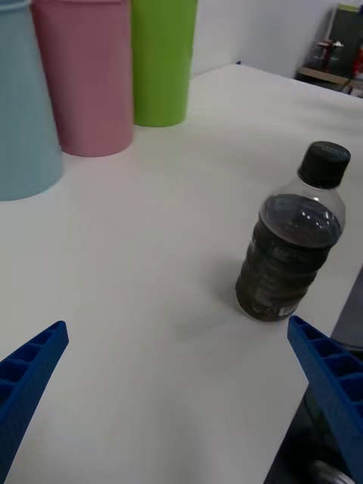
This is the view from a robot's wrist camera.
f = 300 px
So how far is the PET bottle at x=295, y=246 from the lime green bin at x=162, y=60 in m?
=> 0.465
What does the PET bottle measure across in m?
=> 0.065
Which is nearest the camera out of the pink bin at x=88, y=76 and the PET bottle?
=> PET bottle
Say the depth of the lime green bin at x=162, y=60. Report lengths in m.
=> 0.535
Camera distance of the light blue bin at x=23, y=106 in m?
=> 0.362
